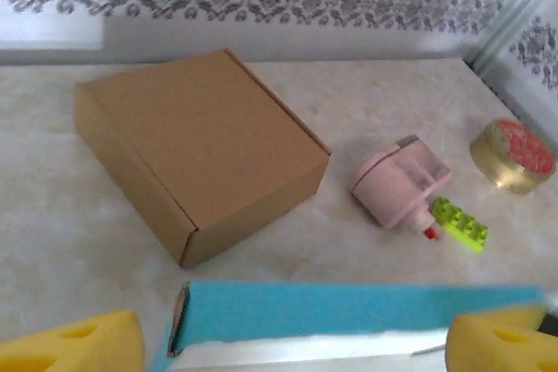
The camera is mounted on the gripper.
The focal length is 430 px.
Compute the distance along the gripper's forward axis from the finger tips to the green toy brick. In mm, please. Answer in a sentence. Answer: I'd say 311 millimeters.
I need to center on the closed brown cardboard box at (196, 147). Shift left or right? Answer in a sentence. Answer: I'm going with left.
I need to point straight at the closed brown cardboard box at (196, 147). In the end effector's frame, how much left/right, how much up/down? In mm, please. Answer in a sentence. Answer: It's 74 millimeters to the left and 50 millimeters down in the gripper's frame.
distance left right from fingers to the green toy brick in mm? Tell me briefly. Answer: 173 millimeters to the right, approximately.
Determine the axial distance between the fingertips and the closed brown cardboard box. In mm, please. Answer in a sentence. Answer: That'd be 233 millimeters.
